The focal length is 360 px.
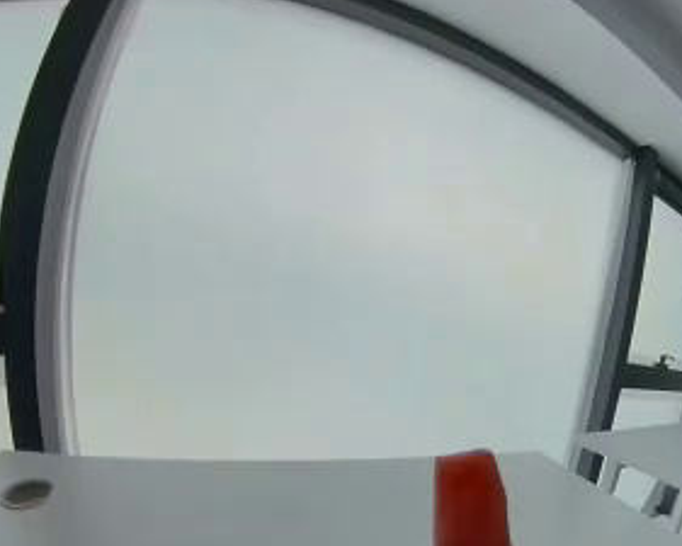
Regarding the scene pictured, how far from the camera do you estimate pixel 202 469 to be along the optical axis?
482mm

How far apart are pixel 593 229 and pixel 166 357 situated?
1.314 m

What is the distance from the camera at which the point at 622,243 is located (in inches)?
42.72

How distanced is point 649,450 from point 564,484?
1.459ft

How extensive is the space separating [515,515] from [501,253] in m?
0.783

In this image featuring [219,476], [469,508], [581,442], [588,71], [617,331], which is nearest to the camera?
[469,508]

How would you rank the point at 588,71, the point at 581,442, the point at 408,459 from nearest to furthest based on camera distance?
the point at 408,459 < the point at 581,442 < the point at 588,71

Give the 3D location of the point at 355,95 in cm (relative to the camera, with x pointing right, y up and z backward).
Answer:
(1.8, 43.4, -92.8)

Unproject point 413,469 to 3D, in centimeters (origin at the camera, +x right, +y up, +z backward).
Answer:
(10.1, -30.5, -51.2)

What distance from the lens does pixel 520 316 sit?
1019 millimetres

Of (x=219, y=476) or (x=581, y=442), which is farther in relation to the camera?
(x=581, y=442)

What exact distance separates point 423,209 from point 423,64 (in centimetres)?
40.1

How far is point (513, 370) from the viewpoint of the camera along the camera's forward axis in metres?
1.011

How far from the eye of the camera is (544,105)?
1034mm

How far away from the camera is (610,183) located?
1.118 metres

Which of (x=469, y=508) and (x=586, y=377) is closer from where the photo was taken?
(x=469, y=508)

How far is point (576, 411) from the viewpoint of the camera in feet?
3.529

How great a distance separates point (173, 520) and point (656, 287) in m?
1.663

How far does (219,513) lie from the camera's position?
0.383 m

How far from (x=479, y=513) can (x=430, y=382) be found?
942 mm

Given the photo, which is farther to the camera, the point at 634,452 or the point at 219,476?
the point at 634,452

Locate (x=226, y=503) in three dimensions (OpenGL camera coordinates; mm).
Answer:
(-156, -266, -403)

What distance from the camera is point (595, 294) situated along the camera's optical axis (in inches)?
43.22
